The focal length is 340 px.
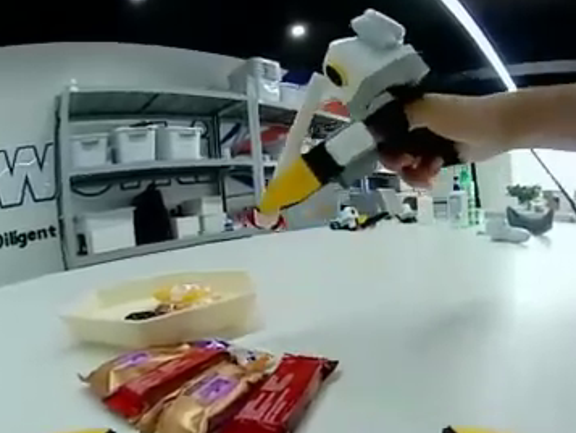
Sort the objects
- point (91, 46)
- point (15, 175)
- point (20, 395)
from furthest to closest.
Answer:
point (91, 46) → point (15, 175) → point (20, 395)

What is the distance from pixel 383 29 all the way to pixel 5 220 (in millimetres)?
2693

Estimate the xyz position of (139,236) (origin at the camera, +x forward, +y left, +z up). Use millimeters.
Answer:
(2385, 1105, -119)

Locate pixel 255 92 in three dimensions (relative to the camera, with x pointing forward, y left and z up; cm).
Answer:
(281.0, 26.7, 107.5)

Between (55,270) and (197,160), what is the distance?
1.38 m

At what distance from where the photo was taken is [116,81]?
99.94 inches

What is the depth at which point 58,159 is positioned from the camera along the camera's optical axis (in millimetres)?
2154

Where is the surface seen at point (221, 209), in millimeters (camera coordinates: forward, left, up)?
(2862, 557, 69)

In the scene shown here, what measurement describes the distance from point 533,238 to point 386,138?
0.84 meters

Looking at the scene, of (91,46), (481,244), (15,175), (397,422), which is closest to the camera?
(397,422)

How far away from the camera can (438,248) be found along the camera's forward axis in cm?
71.5

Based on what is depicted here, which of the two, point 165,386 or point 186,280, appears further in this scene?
point 186,280

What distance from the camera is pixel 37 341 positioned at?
28.5 centimetres

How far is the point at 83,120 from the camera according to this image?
2.30 meters

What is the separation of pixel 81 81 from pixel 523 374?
10.245 ft

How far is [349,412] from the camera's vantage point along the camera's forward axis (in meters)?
0.16

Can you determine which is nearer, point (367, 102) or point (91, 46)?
point (367, 102)

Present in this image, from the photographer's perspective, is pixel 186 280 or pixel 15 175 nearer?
pixel 186 280

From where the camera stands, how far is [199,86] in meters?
3.09

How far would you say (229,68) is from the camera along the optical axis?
3.35 m

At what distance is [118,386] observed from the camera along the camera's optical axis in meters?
0.17

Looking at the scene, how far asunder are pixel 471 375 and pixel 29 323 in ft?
1.68

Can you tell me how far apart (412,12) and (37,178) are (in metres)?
3.88
